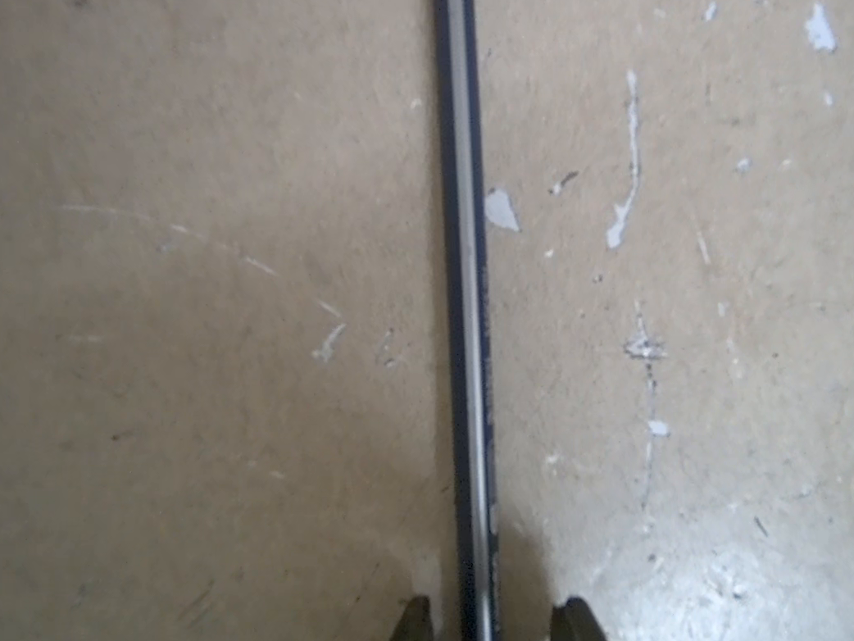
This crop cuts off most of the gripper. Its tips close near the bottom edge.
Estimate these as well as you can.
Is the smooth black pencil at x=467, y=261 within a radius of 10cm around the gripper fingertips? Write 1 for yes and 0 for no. 1
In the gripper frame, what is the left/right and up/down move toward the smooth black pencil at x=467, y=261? left by 0.5cm, then up by 5.3cm
